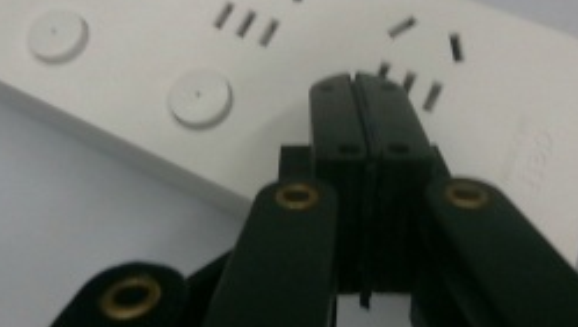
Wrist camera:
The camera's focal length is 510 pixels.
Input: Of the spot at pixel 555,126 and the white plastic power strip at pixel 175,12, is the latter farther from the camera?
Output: yep
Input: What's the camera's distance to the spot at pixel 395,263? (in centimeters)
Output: 8.5 cm
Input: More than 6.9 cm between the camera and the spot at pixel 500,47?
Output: yep
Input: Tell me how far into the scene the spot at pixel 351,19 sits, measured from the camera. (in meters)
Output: 0.121 m
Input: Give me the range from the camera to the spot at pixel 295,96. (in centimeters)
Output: 11.6 cm
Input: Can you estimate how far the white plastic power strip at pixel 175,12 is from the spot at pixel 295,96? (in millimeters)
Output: 39 mm
